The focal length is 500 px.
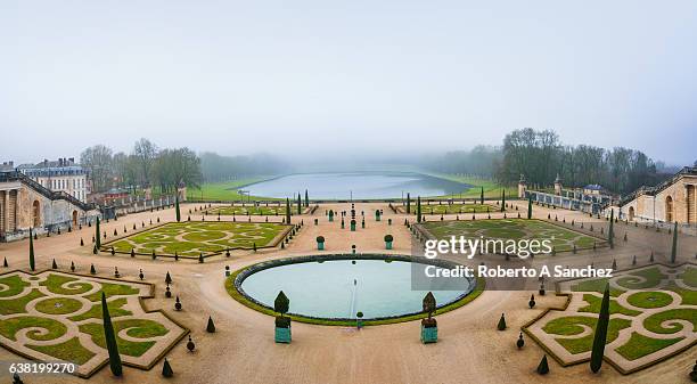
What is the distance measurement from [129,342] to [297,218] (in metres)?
51.3

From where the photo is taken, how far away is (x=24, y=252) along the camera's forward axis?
51.5 metres

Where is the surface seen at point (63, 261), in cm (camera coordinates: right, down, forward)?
(-2684, 654, 4712)

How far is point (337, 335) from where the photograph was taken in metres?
29.4

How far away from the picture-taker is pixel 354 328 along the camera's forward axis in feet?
100

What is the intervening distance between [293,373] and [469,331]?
11206 mm

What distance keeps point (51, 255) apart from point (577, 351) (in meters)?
47.6

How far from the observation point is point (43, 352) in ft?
87.0

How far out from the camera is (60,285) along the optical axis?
3862 cm

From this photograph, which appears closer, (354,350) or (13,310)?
(354,350)

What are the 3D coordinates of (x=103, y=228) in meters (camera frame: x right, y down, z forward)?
(-33.11, 4.92, 67.56)

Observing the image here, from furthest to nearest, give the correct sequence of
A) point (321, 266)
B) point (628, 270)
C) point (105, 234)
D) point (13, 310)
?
point (105, 234) → point (321, 266) → point (628, 270) → point (13, 310)

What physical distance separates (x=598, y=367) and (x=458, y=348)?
687 cm

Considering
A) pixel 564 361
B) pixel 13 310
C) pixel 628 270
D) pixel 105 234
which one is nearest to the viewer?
pixel 564 361

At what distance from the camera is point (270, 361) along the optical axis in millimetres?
25875

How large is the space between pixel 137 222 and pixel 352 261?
39495 mm

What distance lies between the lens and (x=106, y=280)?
3975cm

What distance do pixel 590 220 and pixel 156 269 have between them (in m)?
57.3

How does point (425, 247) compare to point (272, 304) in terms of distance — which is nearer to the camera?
point (272, 304)

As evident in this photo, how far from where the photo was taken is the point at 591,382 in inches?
909

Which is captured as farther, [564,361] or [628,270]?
[628,270]

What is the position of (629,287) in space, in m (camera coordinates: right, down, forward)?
(20.02, 6.82, 35.72)

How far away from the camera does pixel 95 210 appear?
7556cm
